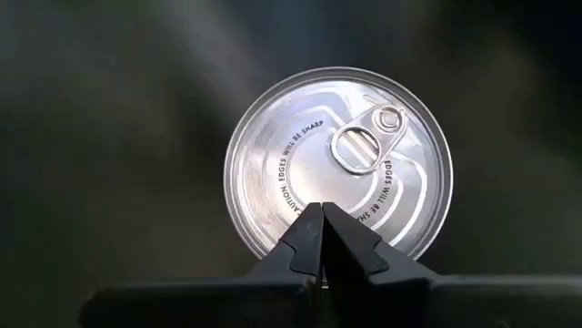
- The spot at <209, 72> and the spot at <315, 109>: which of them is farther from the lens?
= spot at <209, 72>
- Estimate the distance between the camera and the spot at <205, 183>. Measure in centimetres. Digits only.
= 14.6
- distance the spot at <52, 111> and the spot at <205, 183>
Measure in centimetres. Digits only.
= 10.9
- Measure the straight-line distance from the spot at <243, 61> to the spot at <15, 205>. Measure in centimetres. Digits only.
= 14.6
